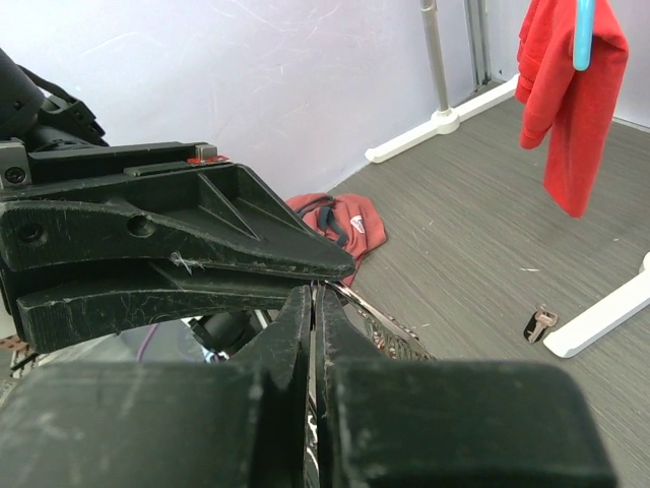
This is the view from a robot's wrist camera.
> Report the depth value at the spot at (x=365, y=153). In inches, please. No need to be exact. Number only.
37
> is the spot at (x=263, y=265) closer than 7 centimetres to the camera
No
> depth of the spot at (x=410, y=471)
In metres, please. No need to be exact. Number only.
0.03
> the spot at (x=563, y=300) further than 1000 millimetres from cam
No
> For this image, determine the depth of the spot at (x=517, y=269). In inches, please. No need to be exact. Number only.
23
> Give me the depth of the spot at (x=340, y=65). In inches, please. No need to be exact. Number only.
31
